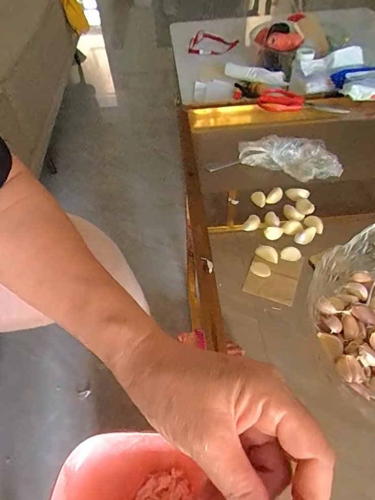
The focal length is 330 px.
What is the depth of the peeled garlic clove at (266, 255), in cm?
40.3
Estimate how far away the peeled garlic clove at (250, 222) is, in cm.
44.5
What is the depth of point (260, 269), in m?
0.389
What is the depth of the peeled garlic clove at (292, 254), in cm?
40.4
